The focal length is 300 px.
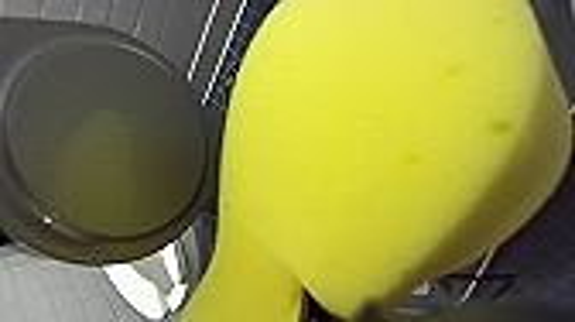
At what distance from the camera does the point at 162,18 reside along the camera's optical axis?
1.127m

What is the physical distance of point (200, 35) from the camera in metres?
1.260

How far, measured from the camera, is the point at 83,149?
16.6 cm

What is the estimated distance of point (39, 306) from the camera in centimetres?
104.9

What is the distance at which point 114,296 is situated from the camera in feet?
3.655

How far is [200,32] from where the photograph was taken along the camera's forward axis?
4.131 ft

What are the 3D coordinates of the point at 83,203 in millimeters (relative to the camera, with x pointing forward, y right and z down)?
(172, -113, 23)

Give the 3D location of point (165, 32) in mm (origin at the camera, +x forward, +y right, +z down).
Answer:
(1166, -444, -513)

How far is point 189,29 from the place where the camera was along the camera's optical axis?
122.1cm

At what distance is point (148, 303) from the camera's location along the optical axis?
0.762m

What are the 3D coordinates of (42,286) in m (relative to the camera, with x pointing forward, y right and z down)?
(1.096, -0.875, 0.452)

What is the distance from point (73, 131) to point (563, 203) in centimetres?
56.4

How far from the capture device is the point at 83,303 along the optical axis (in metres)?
1.086

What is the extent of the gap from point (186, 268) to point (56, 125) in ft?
1.802

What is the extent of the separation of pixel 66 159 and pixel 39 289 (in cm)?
127.7

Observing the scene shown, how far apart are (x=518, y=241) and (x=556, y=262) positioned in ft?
0.172
